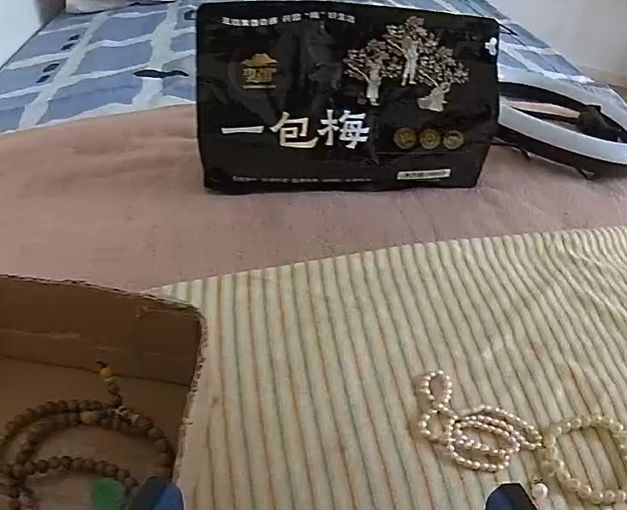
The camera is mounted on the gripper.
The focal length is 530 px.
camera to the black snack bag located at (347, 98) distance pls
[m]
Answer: 0.394 metres.
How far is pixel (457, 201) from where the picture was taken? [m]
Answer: 0.432 metres.
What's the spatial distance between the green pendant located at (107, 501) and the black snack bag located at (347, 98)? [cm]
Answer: 31.9 centimetres.
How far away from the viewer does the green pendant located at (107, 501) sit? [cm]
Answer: 21.2 centimetres.
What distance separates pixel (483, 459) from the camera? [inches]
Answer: 9.8 inches.
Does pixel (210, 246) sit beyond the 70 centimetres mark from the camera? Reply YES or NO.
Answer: NO.
